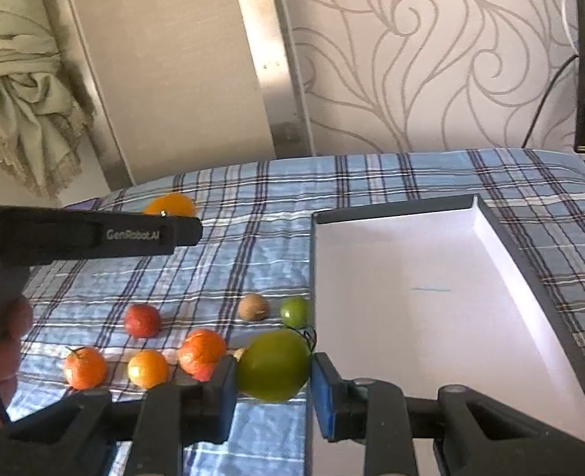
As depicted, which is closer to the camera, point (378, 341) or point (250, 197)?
point (378, 341)

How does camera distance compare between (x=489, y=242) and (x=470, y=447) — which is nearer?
(x=470, y=447)

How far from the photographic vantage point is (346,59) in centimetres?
63.2

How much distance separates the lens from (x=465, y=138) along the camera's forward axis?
0.67 m

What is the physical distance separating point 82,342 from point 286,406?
0.749ft

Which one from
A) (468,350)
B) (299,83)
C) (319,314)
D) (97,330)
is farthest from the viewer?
(299,83)

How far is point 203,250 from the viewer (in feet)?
1.56

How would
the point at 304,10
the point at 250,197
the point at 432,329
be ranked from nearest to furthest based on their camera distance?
1. the point at 432,329
2. the point at 250,197
3. the point at 304,10

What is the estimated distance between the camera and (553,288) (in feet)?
1.06

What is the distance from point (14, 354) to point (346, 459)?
0.19 meters

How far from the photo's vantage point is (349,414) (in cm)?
8.9

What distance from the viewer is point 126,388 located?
315mm

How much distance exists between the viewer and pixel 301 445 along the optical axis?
244mm

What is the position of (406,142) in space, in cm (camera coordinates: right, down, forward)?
(19.9, -16.6, 69.8)

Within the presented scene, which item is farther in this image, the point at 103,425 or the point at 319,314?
the point at 319,314

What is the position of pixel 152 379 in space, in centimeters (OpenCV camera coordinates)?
(-11.0, 11.0, 30.3)

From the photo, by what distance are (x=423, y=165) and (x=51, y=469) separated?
0.55 meters

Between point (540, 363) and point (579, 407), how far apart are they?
2.26 inches

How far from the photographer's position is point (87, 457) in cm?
6.1

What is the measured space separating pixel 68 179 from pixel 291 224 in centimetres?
44.5

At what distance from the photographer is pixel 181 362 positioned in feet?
1.02

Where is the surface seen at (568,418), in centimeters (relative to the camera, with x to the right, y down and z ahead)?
(18.2, 11.3, 21.1)

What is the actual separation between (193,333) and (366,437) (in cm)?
26.9
